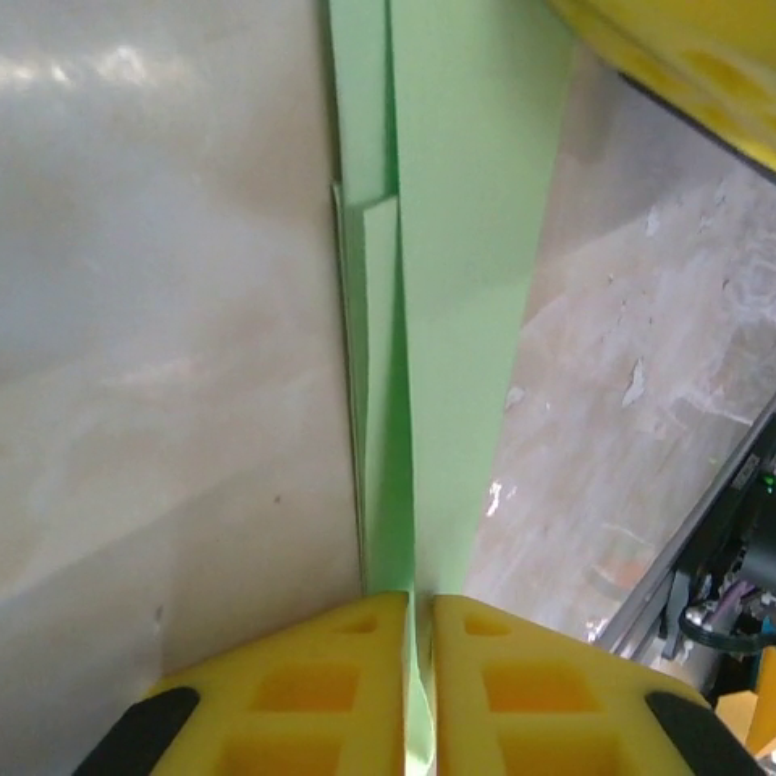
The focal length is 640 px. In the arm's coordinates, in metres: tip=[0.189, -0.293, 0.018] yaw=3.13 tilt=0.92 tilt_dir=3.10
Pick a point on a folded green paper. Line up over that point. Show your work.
Folded green paper: at (468, 243)
Where the gripper would land: (388, 605)
Gap right in the image ≈ 0.015 m
Gap up in the image ≈ 0.053 m
Image right, in the arm's axes = (cos(yaw), sin(yaw)) = (cos(3.13), sin(3.13)) = (-1.000, 0.012)
Image up, in the arm's axes = (-sin(yaw), cos(yaw)) = (-0.012, -1.000)
Move = gap right × image right + gap up × image up = 0.015 × (-1.000, 0.012) + 0.053 × (-0.012, -1.000) = (-0.016, -0.053) m
Goal = tip + move = (0.189, -0.293) + (-0.016, -0.053) = (0.173, -0.346) m
Length of the move = √((-0.016)² + (-0.053)²) = 0.055 m
Lined up already (within 0.02 m)? 0.055 ≥ 0.02, so no
